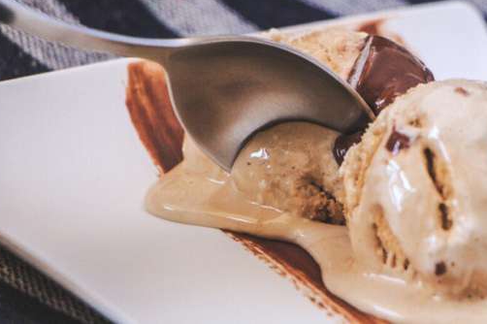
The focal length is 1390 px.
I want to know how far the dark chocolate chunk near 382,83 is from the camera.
Its depth is about 12.8 inches.
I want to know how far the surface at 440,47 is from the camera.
Its depth is about 15.5 inches.
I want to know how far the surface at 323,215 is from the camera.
Its depth is about 12.4 inches.
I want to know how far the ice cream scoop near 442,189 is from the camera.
Its depth is about 11.4 inches.
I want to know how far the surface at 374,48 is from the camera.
Its depth is about 13.1 inches.
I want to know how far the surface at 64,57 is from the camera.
Its depth is about 15.5 inches.
